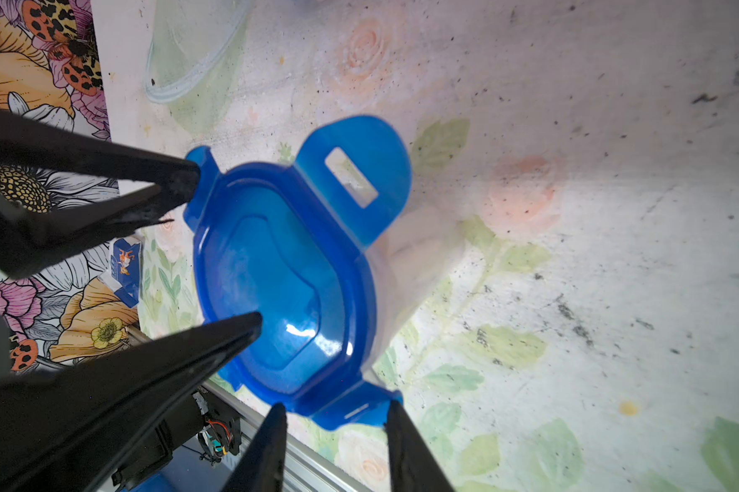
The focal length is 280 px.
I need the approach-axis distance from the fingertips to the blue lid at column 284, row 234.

About 3.2 cm along the axis.

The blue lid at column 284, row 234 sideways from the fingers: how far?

From here, 1.9 cm to the left.

